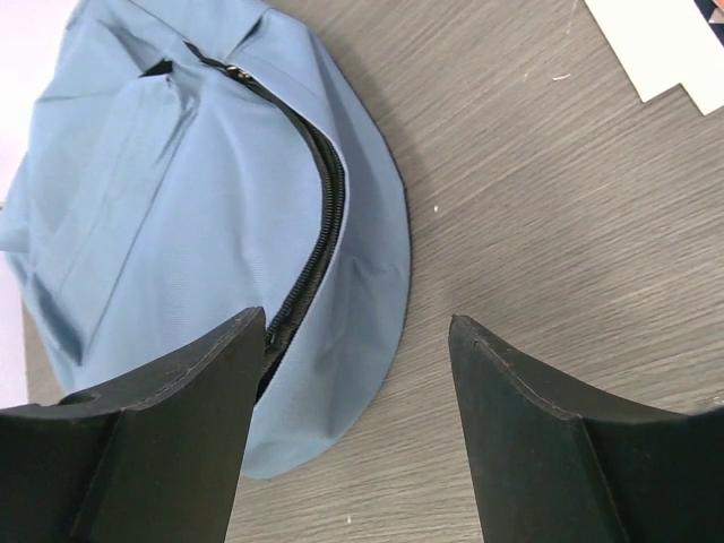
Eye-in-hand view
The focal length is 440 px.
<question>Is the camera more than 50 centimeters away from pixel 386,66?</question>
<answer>no</answer>
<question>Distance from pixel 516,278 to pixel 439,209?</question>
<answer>6.2 centimeters</answer>
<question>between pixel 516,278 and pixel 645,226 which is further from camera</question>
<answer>pixel 516,278</answer>
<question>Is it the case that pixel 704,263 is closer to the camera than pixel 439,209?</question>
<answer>yes</answer>
